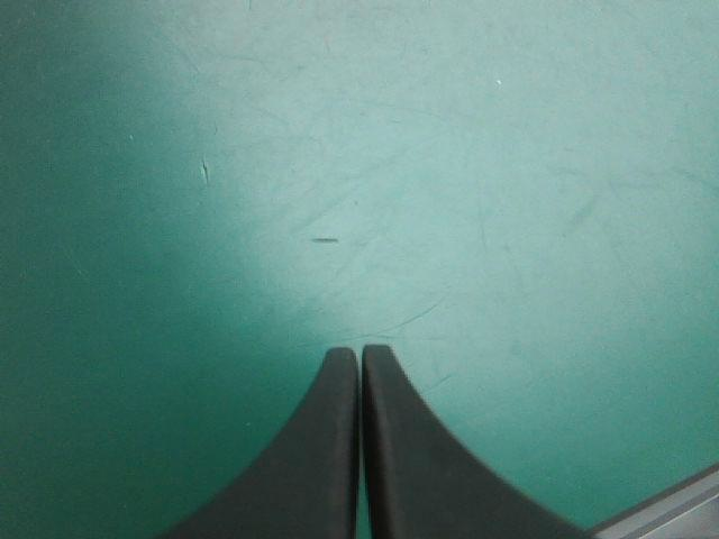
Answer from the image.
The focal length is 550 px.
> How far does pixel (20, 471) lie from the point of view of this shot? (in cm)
17.8 cm from the camera.
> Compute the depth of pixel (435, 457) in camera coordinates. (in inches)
About 3.0 in from the camera.
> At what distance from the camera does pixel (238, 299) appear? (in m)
Looks like 0.193 m.
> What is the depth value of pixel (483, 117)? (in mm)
212 mm from the camera.
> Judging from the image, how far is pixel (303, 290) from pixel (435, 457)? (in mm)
About 125 mm apart.
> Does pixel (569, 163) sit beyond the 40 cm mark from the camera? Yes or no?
No.
